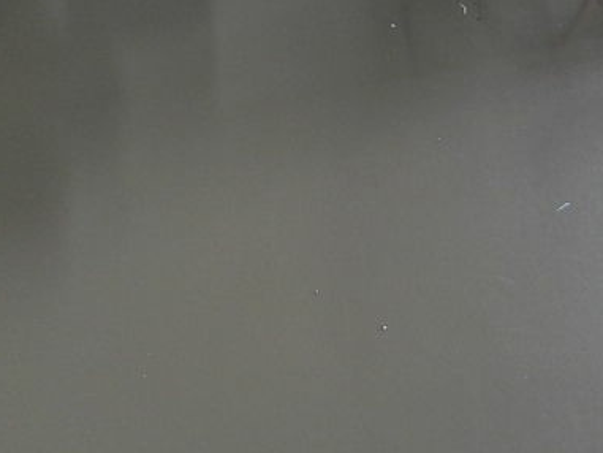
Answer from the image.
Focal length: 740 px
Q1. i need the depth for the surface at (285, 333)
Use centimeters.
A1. 40.2 cm

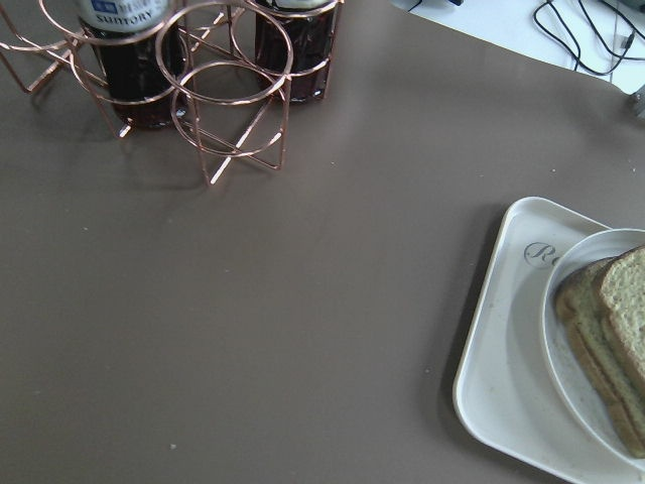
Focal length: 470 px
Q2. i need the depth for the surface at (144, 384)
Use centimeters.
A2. 33.1 cm

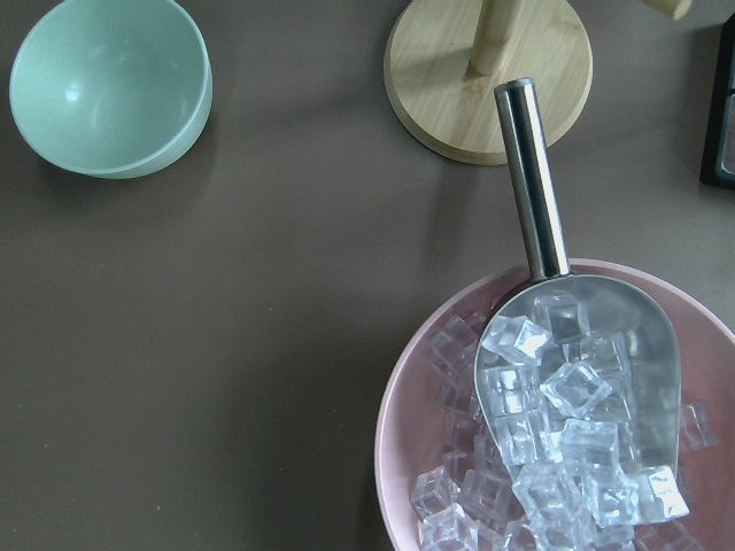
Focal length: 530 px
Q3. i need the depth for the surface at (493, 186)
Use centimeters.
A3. 38.2 cm

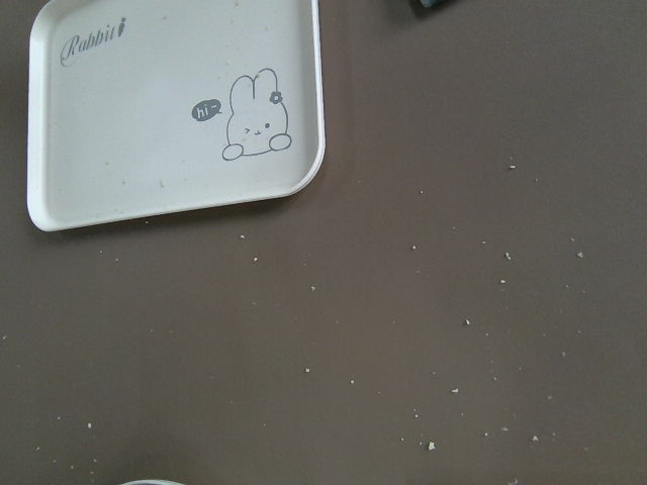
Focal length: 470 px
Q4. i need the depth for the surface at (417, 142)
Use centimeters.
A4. 29.2 cm

